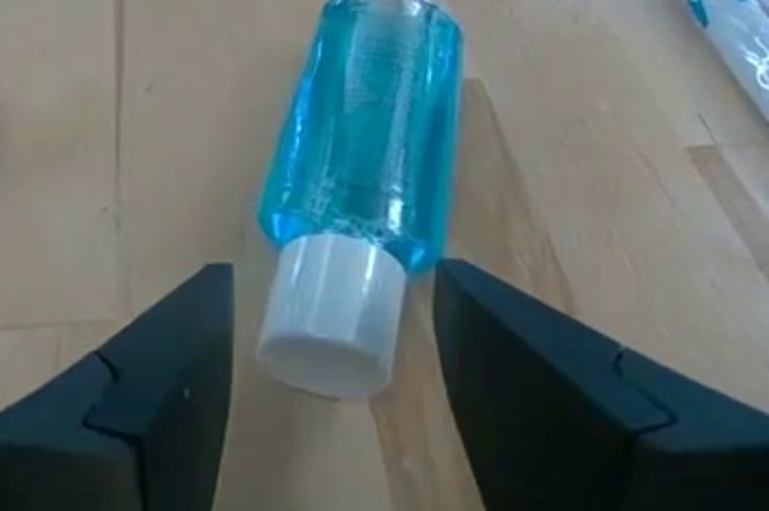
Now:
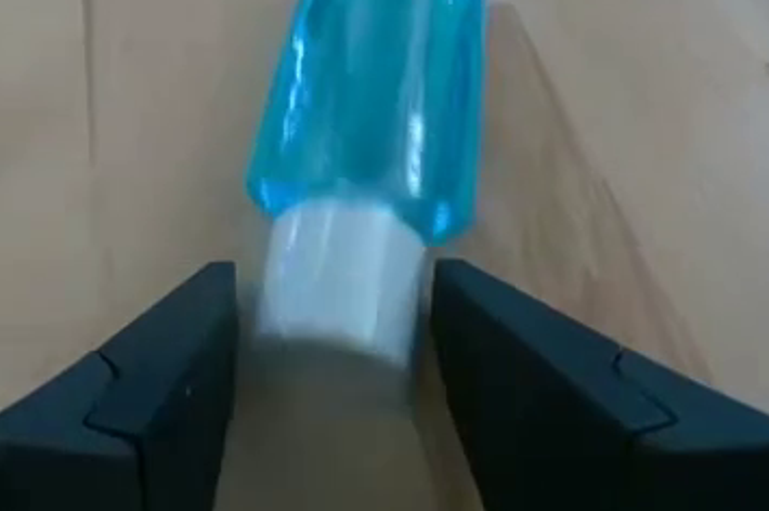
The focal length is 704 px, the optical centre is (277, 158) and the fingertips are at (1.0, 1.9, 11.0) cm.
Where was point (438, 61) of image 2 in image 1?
[419, 126]
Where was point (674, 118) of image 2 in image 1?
[610, 188]
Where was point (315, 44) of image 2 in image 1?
[317, 105]
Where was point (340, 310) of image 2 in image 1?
[335, 326]
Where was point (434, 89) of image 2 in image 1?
[414, 149]
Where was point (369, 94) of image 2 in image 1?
[361, 150]
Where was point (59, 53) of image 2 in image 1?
[93, 91]
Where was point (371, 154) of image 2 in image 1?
[363, 199]
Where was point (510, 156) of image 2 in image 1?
[471, 208]
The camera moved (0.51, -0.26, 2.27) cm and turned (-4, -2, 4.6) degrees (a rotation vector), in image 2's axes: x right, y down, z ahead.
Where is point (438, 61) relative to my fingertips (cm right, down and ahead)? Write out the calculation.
In image 1: (419, 126)
Lens distortion: small
Corrected for the turn = (419, 126) rotated by (4, 2, -4.6) degrees = (441, 64)
Shift in x = 441 − 438 = 3 px, too small to triangulate
Estimated depth ≈ 11.2 cm
Right of the camera = (x − centre x) × depth ÷ focal length = (438 − 277) × 11.2 ÷ 704 = 2.6 cm
Down from the camera = (y − centre y) × depth ÷ focal length = (61 − 158) × 11.2 ÷ 704 = -1.5 cm
Offset = (right, down, depth) − fingertips = (2.6, -1.5, 11.2) − (1.0, 1.9, 11.0) = (1.6, -3.4, 0.2) cm
Would the fingertips close on that exact spot? no
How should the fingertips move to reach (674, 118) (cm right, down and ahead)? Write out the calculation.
In image 1: (610, 188)
Lens distortion: small
Corrected for the turn = (610, 188) rotated by (4, 2, -4.6) degrees = (640, 111)
Shift in x = 640 − 674 = -34 px
Pixels from centre = 640 − 277 = 363 px
Depth = (focal length × move right − pixels from centre × move ahead) ÷ shift = (704 × 0.51 − 363 × 2.27) ÷ (-34) = (359.04 − 824.01) ÷ (-34) = -464.97 ÷ (-34) = 13.7 cm
Right of the camera = (x − centre x) × depth ÷ focal length = (674 − 277) × 13.7 ÷ 704 = 7.7 cm
Down from the camera = (y − centre y) × depth ÷ focal length = (118 − 158) × 13.7 ÷ 704 = -0.8 cm
Offset = (right, down, depth) − fingertips = (7.7, -0.8, 13.7) − (1.0, 1.9, 11.0) = (6.7, -2.7, 2.7) cm
Would the fingertips close on that exact spot? no
